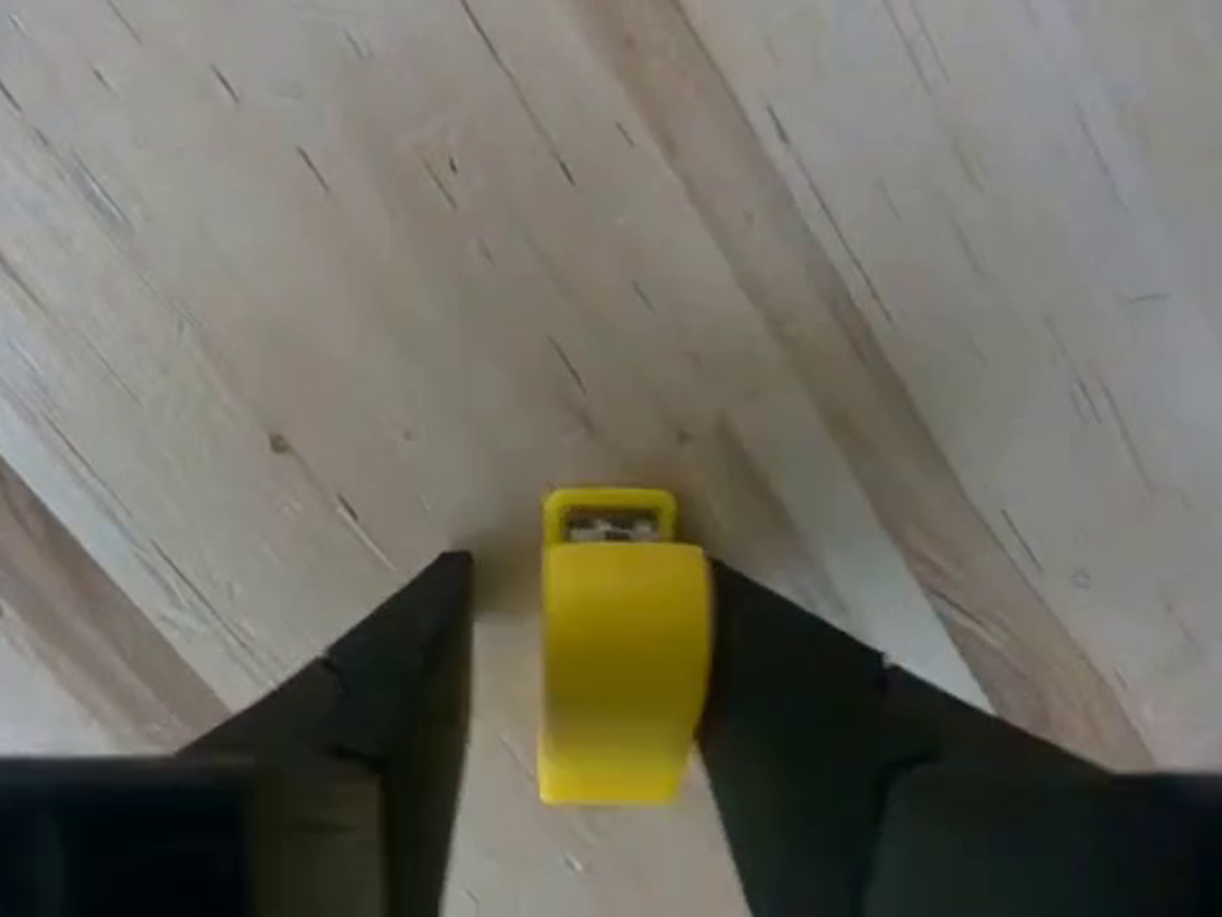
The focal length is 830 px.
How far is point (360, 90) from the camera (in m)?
0.086
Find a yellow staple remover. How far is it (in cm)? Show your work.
Position in the image: (625, 648)
Edges: (624, 804), (629, 488)
Span in pixels = √((629 - 624)² + (804 - 488)²) = 316 px
Actual span ≈ 3.6 cm
Distance from the camera = focal length · actual span / span in pixels = 830 · 3.6 / 316 = 9.5 cm
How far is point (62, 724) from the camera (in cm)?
11.0
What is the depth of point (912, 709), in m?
0.066
